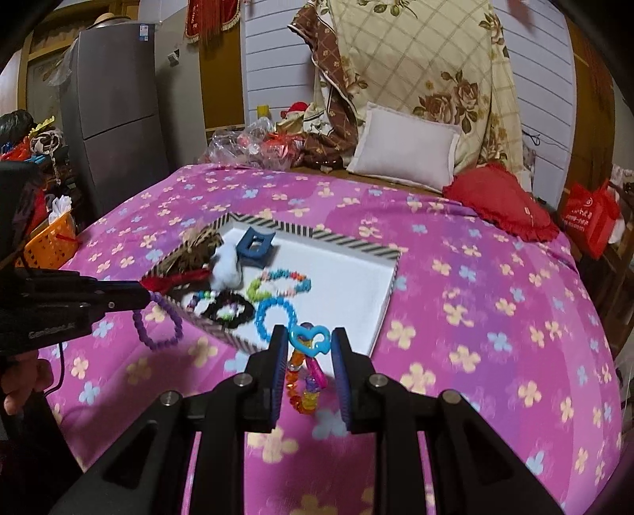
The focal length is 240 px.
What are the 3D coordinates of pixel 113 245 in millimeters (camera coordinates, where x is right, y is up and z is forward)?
(-474, 63, 457)

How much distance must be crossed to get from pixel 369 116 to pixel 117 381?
1147 mm

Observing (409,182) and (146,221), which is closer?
(146,221)

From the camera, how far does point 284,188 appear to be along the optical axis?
64.4 cm

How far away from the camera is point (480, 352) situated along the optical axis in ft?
0.773

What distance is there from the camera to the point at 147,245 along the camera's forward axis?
17.52 inches

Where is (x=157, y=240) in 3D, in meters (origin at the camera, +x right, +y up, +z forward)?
(-0.322, 0.067, 0.455)

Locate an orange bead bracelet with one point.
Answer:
(300, 388)

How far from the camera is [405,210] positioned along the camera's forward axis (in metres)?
0.504

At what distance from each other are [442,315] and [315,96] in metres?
1.056

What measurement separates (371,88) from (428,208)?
27.31 inches

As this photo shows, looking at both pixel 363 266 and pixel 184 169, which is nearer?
pixel 363 266

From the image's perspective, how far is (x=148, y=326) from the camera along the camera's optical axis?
0.923 ft

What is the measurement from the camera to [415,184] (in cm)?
77.0

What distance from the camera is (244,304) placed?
298mm

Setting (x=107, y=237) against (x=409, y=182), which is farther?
(x=409, y=182)

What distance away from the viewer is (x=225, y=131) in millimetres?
891

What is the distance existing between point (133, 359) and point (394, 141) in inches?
39.50
